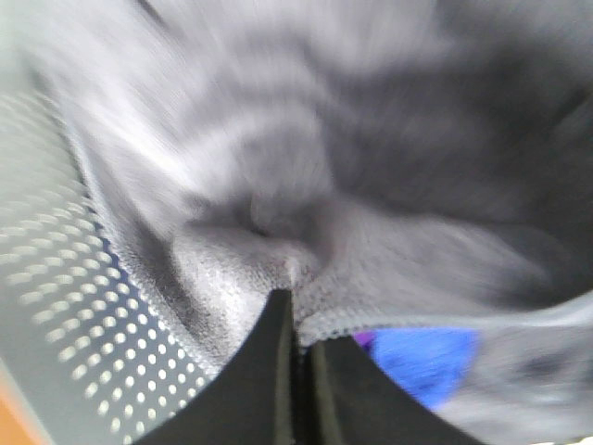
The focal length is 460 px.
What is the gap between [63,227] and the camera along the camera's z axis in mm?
248

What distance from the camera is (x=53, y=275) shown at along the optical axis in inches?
9.27

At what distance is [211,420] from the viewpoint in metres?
0.06

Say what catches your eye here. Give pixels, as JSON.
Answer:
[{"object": "towel", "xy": [352, 158]}]

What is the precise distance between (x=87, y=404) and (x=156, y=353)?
4.0 cm

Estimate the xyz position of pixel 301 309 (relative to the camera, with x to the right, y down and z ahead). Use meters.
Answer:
(0.002, 0.024, 0.103)

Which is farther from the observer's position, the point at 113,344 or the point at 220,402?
the point at 113,344

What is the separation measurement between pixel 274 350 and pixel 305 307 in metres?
0.02

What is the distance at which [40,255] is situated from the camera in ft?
0.77

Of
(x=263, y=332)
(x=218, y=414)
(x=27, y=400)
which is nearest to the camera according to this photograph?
(x=218, y=414)

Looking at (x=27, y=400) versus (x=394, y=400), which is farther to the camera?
(x=27, y=400)

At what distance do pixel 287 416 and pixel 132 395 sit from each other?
208 millimetres

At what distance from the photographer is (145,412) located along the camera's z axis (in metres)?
0.24

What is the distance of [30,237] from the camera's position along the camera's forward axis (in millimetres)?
234

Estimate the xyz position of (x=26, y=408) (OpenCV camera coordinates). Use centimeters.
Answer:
(-12.1, 9.3, 20.7)

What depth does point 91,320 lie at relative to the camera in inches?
9.47

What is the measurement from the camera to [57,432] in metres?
0.21

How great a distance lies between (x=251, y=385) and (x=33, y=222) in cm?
20.8
